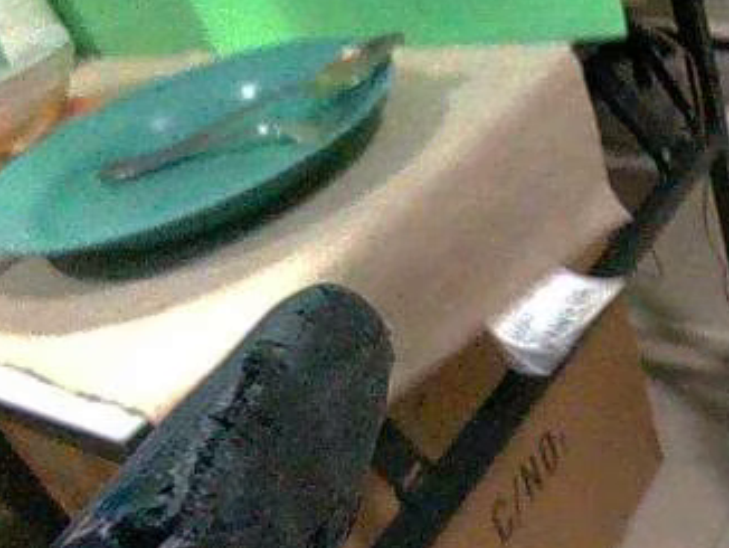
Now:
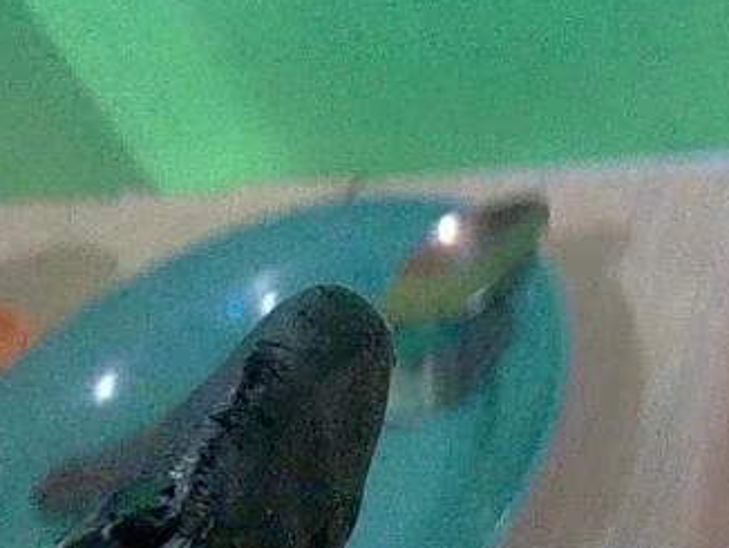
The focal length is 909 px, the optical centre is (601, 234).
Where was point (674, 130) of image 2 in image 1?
[519, 24]
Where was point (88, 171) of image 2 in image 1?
[175, 36]
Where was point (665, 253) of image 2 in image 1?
[483, 88]
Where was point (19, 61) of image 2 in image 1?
out of view
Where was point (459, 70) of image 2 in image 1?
out of view
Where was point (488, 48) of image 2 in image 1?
out of view
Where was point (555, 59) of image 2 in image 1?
out of view
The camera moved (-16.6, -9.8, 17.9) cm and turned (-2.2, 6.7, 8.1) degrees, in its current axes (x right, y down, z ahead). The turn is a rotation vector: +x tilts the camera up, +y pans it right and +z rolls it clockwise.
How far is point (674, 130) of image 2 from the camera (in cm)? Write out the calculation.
In image 1: (519, 24)
Lens distortion: small
Corrected for the turn = (519, 24) rotated by (2.2, -6.7, -8.1) degrees = (377, 4)
Disparity in x = 377 - 674 = -297 px
Pixels from centre = 377 - 601 = -224 px
Depth = (focal length * move right - pixels from centre * move ahead) / disparity = (909 * (-16.6) - (-224) * 17.9) / (-297) = (-15089.4 - (-4009.6)) / (-297) = -11079.8 / (-297) = 37.3 cm
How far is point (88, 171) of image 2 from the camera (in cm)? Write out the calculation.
In image 1: (175, 36)
Lens distortion: small
Corrected for the turn = (175, 36) rotated by (2.2, -6.7, -8.1) degrees = (4, 59)
Disparity in y = 59 - 171 = -112 px
Pixels from centre = 59 - 234 = -175 px
Depth = (focal length * move down - pixels from centre * move ahead) / disparity = (909 * (-9.8) - (-175) * 17.9) / (-112) = (-8908.2 - (-3132.5)) / (-112) = -5775.7 / (-112) = 51.6 cm
